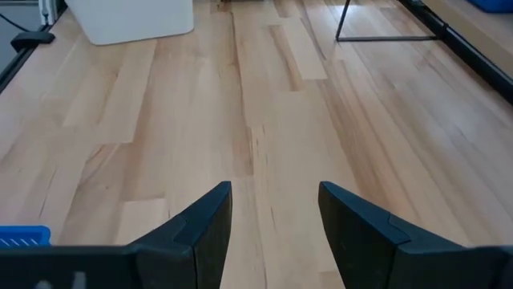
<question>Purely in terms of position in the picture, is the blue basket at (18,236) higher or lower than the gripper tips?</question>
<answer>lower</answer>
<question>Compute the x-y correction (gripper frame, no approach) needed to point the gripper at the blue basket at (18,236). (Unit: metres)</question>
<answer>left 0.178; down 0.068</answer>
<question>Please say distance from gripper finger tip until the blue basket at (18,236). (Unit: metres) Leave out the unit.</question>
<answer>0.199</answer>
